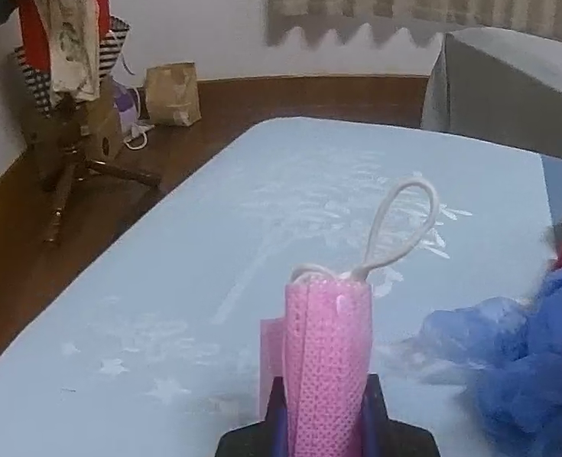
the surface at (351,88) → the surface at (170,141) length (feet): 2.7
the surface at (104,162) depth (from camera) (feet): 4.6
dist the surface at (495,5) to the surface at (104,162) (feet): 5.7
the surface at (170,141) distance from viewpoint (feet): 6.0
